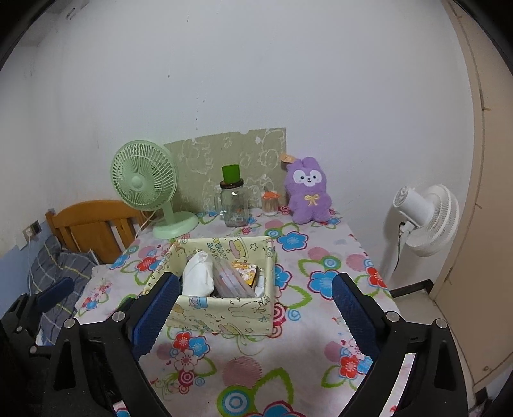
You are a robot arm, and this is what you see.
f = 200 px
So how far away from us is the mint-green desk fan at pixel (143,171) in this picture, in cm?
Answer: 45.0 centimeters
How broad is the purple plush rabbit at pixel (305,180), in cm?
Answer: 12.0 centimeters
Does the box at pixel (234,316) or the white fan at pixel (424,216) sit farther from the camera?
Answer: The white fan
